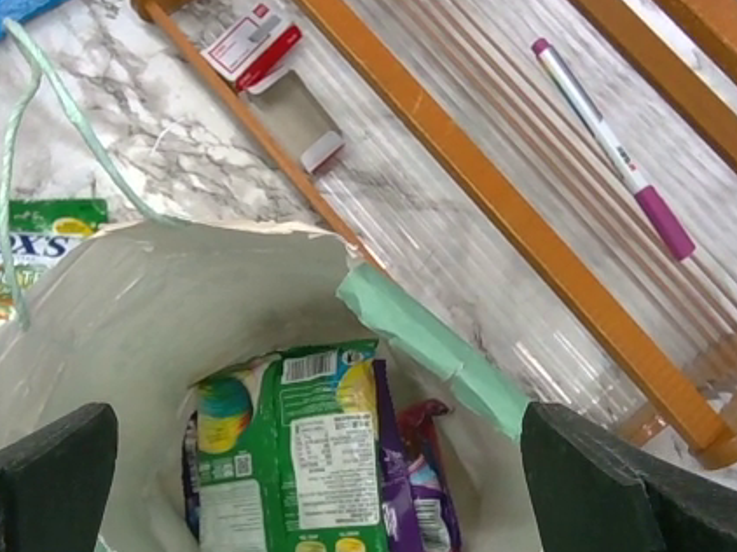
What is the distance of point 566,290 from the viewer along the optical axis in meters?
0.350

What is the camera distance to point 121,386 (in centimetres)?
33.1

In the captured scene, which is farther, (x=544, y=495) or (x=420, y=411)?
(x=420, y=411)

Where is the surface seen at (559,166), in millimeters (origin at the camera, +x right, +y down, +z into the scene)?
(148, -84, 545)

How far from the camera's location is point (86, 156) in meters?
0.525

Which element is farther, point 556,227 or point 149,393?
point 556,227

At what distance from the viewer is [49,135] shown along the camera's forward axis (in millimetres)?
528

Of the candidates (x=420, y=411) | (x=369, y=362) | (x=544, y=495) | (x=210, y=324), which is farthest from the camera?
(x=420, y=411)

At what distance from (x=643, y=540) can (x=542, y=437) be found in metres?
0.045

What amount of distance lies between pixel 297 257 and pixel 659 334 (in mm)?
341

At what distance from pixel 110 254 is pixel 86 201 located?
0.258 metres

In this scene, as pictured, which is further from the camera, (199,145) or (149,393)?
(199,145)

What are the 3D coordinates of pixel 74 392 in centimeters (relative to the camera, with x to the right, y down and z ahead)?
(-12.7, 5.0, 29.0)

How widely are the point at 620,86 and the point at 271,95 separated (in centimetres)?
28.2

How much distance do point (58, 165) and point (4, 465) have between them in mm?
473

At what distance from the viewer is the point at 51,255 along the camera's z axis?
475 mm

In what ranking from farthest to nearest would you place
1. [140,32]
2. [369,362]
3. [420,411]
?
1. [140,32]
2. [420,411]
3. [369,362]

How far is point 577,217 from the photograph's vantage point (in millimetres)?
534

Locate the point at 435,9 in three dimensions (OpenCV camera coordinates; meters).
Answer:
(0.054, -0.216, 0.579)

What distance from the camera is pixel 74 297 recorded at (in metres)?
0.261

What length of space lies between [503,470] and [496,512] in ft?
0.087

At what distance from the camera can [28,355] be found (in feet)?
0.831

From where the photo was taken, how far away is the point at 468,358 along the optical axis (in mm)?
258
